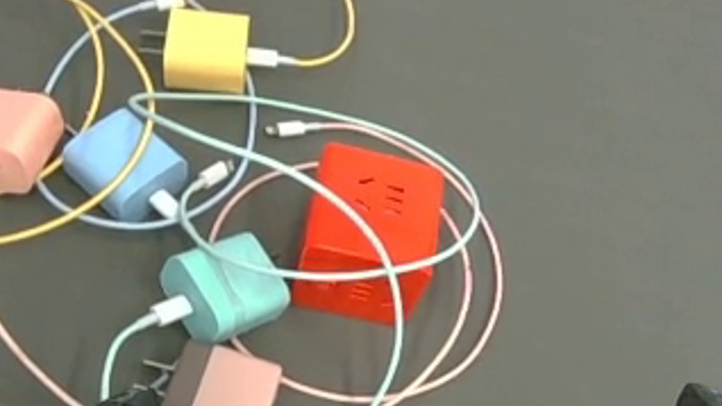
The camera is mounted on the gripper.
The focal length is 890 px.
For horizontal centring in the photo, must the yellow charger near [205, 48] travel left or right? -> Right.
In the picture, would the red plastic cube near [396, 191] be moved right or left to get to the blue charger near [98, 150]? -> Left.
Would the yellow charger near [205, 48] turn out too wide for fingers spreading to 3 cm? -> Yes.
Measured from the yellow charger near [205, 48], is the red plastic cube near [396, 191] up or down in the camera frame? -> Down.
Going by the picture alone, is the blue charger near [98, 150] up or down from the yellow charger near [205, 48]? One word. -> Down.
